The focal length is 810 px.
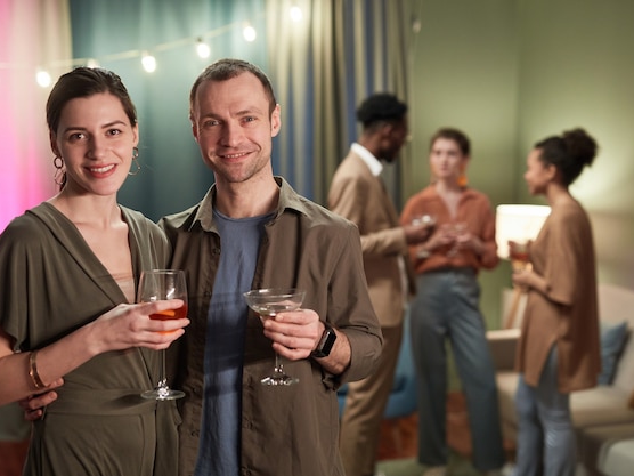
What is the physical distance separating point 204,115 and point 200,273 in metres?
0.27

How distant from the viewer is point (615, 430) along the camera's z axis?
3.18 metres

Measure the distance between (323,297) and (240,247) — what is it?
0.56ft

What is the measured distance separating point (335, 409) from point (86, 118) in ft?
2.22

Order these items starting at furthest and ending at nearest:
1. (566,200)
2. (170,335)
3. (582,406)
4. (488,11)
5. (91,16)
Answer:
(488,11) → (582,406) → (566,200) → (91,16) → (170,335)

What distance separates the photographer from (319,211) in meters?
1.46

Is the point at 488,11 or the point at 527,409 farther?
the point at 488,11

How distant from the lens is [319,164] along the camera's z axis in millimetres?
2942

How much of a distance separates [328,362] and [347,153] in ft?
5.95

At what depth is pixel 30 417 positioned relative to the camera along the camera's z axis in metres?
1.32

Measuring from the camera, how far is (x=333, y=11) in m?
2.95

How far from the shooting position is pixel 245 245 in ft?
4.71

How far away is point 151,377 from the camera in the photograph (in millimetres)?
1382

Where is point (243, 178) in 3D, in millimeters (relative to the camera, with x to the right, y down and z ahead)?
(-126, -102, 1392)

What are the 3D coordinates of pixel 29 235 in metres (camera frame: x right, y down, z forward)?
(-0.45, 0.00, 1.27)

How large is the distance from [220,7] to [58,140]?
0.78 meters

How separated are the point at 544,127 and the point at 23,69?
3024 millimetres

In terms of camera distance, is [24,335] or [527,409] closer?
[24,335]

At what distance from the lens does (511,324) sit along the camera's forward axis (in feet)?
14.1

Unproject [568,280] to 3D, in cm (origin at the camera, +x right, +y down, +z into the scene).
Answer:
(89, 15, 287)

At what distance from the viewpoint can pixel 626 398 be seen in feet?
11.4

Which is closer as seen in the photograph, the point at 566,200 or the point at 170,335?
the point at 170,335

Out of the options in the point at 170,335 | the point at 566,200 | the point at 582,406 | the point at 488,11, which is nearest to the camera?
the point at 170,335
